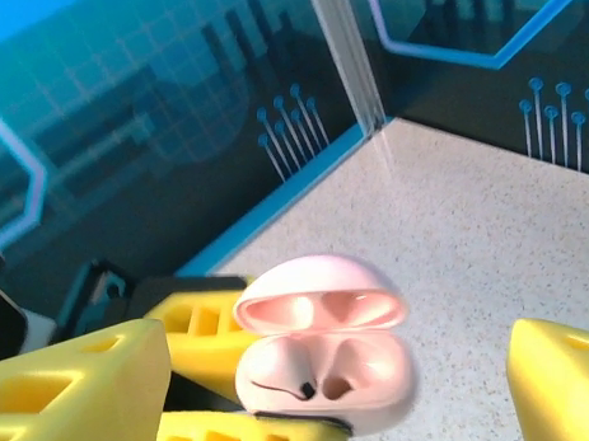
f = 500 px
### Which of the earbud at (281, 364) or the pink case at (326, 310) could be photographed in full against the smaller backdrop?
the earbud

### The left gripper takes the earbud at (281, 364) and the right gripper takes the pink case at (326, 310), both held across their width. Which gripper is opened further, left arm or right arm?
right arm

